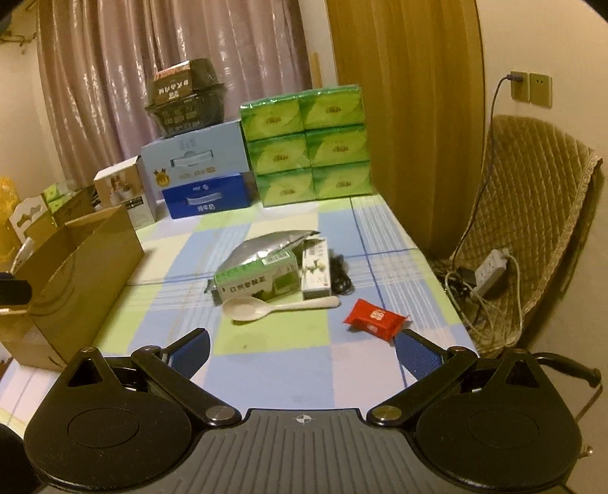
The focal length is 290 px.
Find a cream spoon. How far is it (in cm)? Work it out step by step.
Position in the image: (266, 307)
Edges: (222, 311), (339, 304)
Apparent span = √((339 - 222)² + (311 - 304)²) = 117 px
Physical span ≈ 15.4 cm
Depth = focal length × physical span / apparent span = 290 × 15.4 / 117 = 38.2 cm
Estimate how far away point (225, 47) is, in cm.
117.7
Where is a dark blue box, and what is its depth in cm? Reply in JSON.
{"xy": [207, 198], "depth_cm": 65.8}
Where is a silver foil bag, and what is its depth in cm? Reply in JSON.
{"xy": [272, 245], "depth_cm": 42.3}
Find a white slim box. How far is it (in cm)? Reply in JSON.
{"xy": [316, 268], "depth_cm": 39.9}
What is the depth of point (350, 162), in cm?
58.1
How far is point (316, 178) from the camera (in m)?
0.609
